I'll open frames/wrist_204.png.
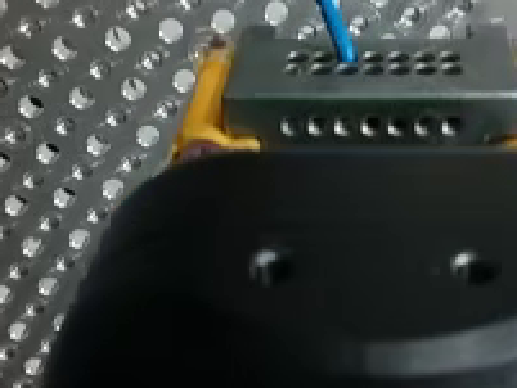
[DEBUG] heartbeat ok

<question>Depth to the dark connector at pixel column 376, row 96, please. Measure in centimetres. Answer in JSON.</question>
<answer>{"value_cm": 11.8}</answer>
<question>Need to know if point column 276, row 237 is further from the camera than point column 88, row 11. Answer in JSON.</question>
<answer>{"value": false}</answer>
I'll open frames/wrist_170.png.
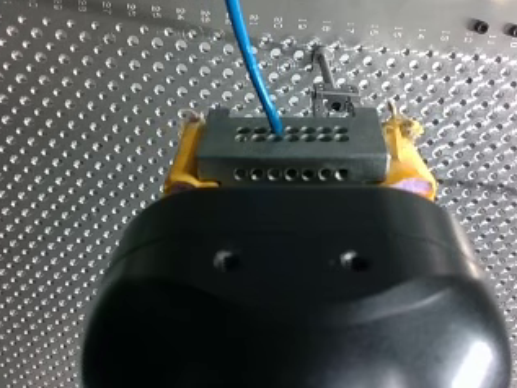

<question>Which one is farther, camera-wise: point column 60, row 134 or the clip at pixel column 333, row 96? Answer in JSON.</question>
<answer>{"value": "point column 60, row 134"}</answer>
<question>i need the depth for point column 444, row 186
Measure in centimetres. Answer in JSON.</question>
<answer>{"value_cm": 48.0}</answer>
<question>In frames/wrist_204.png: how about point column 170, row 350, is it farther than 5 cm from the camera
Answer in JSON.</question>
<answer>{"value": true}</answer>
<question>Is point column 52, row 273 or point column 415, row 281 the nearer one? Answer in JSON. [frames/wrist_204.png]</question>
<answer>{"value": "point column 415, row 281"}</answer>
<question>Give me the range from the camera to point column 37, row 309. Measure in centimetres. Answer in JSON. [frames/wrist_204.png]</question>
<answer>{"value_cm": 35.9}</answer>
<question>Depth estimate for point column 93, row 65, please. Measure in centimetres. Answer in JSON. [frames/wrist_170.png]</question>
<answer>{"value_cm": 43.2}</answer>
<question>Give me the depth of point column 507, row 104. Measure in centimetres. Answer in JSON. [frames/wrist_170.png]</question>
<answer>{"value_cm": 43.7}</answer>
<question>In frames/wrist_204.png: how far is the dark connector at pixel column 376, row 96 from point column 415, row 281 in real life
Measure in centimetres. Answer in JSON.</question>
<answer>{"value_cm": 4.9}</answer>
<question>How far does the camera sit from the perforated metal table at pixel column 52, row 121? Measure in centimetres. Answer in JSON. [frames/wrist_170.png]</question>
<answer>{"value_cm": 46.3}</answer>
